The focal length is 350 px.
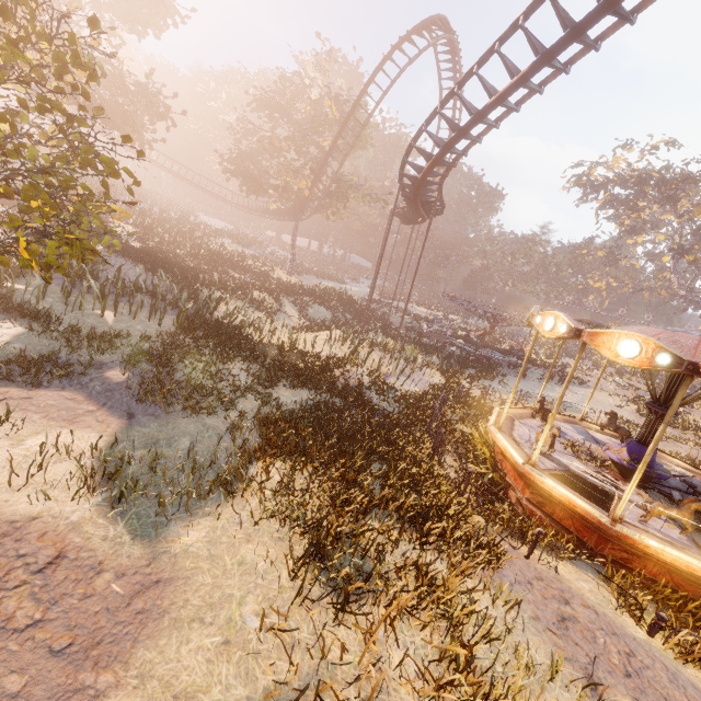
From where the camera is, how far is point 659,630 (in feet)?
19.0

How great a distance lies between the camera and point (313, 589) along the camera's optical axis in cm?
437

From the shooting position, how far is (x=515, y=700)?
373 cm

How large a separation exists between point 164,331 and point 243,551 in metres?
8.61

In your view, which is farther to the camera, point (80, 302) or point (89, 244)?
point (80, 302)

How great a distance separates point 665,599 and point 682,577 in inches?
37.5

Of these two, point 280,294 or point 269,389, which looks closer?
point 269,389

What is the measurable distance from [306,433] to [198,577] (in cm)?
446

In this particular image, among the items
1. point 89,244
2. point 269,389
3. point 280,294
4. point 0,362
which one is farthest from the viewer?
point 280,294

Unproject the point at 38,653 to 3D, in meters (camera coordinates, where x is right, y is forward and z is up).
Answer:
(-2.79, 3.14, -2.71)

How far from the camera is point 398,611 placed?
4.11m

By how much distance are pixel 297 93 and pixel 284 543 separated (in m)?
46.5

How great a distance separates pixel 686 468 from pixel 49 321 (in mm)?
19739

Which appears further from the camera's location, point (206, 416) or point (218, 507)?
point (206, 416)

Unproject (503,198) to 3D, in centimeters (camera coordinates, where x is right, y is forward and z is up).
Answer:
(3324, 7625, 3300)

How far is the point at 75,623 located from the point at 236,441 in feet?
12.2

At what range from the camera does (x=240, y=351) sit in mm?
12219

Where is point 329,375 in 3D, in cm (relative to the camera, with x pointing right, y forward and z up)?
(-84, 1380, -97)

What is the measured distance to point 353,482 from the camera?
6.85m

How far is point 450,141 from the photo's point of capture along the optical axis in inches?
552

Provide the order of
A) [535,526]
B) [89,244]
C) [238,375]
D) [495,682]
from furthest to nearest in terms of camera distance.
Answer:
1. [238,375]
2. [535,526]
3. [89,244]
4. [495,682]

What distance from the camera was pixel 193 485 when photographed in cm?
553

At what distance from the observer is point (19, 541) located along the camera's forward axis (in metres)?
4.04
